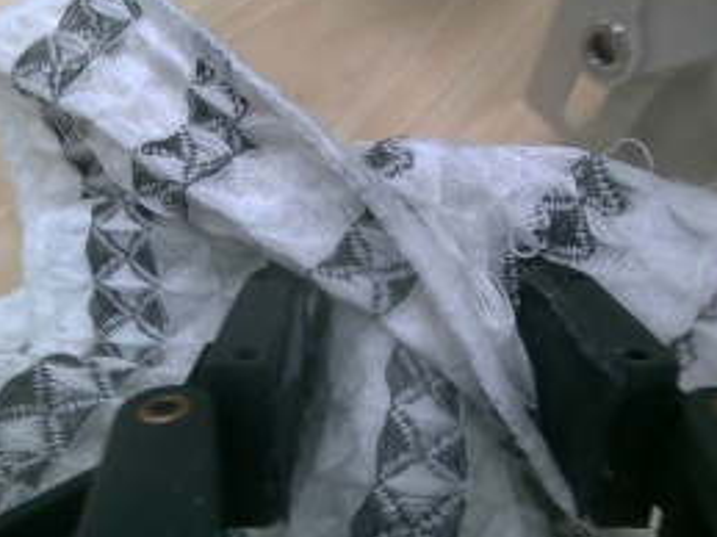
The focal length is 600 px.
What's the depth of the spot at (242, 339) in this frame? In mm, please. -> Roughly 79 millimeters.
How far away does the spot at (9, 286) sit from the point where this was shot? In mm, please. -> Roughly 126 millimeters.
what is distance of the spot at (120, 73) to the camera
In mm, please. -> Roughly 113 millimeters.
